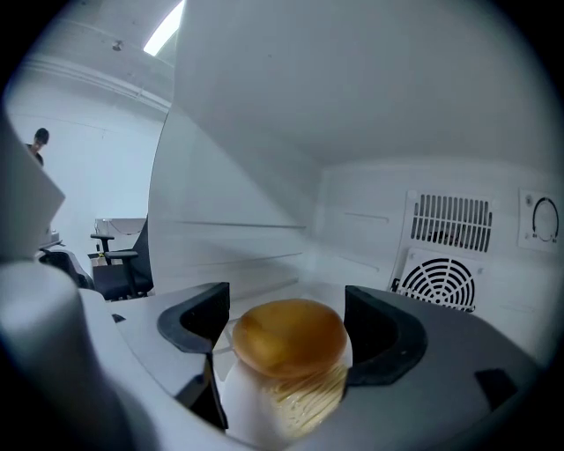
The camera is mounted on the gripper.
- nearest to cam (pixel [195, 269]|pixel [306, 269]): pixel [195, 269]
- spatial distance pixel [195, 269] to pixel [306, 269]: 152 millimeters
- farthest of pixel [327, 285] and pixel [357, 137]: pixel [327, 285]
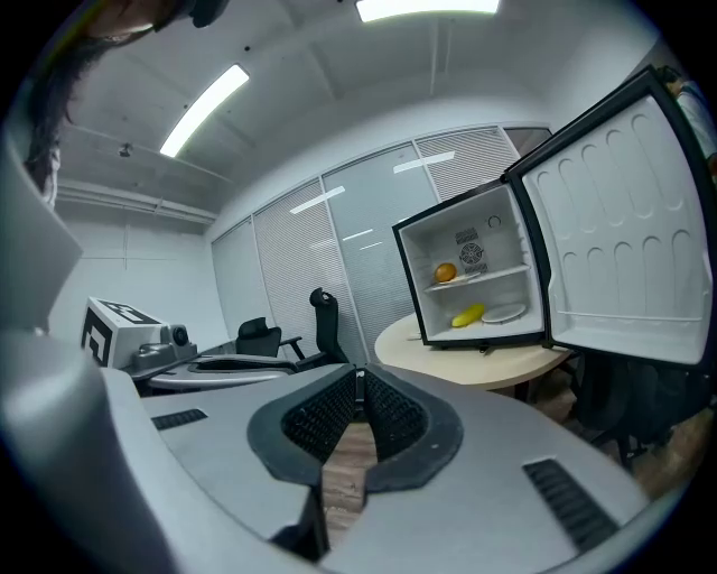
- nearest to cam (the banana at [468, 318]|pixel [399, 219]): the banana at [468, 318]
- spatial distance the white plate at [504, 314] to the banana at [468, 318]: 128 millimeters
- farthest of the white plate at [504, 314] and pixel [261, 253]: pixel [261, 253]
